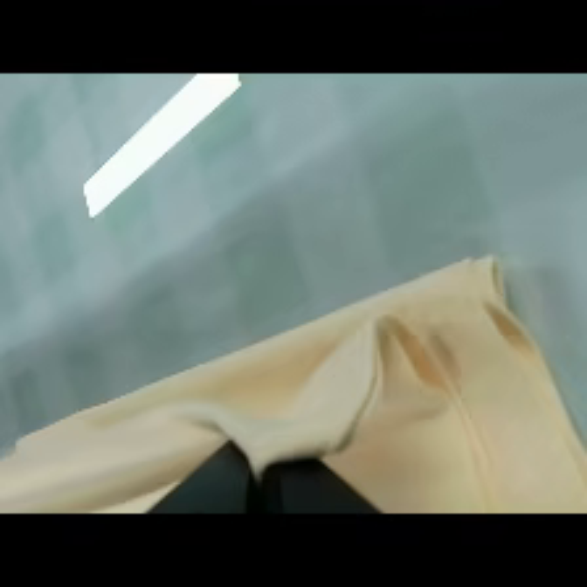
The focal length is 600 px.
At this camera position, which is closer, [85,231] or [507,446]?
[507,446]

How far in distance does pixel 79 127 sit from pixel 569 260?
26.5 cm

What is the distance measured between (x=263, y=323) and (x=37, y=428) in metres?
0.22

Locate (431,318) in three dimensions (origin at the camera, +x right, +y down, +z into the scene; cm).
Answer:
(5.7, -0.3, 19.5)

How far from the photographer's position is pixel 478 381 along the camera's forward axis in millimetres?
187

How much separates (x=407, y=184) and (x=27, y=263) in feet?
0.89

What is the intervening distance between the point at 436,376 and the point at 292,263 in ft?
0.25

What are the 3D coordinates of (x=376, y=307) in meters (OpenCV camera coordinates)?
(0.042, -0.006, 0.206)

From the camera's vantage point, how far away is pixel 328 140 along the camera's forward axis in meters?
0.22

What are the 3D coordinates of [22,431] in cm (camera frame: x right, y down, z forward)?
(-16.1, 7.2, 41.6)

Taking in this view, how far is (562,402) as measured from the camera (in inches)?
6.92

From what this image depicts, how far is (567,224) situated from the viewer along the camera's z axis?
0.17 m

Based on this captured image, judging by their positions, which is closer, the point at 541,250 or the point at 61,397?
the point at 541,250

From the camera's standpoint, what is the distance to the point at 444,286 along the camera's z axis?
193 mm

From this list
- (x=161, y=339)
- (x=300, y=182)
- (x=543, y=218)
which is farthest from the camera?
(x=161, y=339)

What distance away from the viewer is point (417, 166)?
0.20 m

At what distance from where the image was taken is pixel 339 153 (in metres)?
0.22

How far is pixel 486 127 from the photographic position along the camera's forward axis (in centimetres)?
18.5

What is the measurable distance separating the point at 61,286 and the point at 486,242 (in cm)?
25.7

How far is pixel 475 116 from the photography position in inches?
7.34

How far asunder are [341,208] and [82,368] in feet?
0.66

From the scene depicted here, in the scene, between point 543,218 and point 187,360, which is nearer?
point 543,218

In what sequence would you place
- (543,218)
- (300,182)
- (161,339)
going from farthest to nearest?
(161,339)
(300,182)
(543,218)
